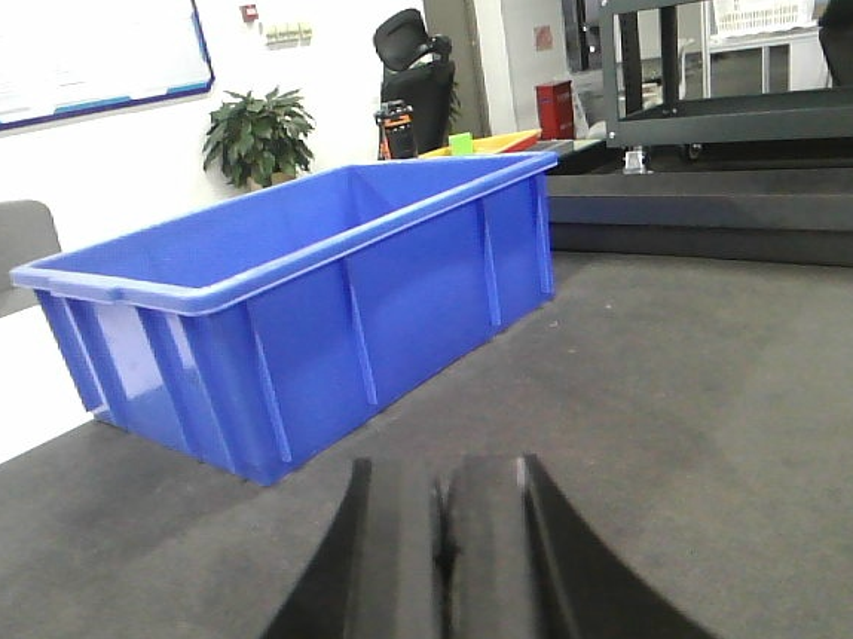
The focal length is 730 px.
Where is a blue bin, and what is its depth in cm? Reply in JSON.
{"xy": [237, 332], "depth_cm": 54.2}
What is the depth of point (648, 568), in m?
0.43
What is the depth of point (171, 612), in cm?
46.8
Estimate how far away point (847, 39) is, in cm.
182.9
